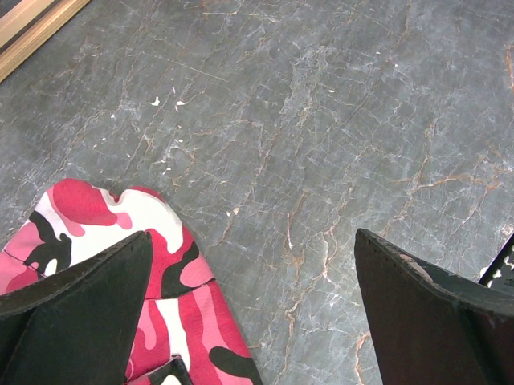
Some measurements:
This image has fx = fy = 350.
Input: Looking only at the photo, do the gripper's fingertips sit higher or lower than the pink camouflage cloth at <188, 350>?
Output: higher
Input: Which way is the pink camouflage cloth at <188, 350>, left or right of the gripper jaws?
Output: left
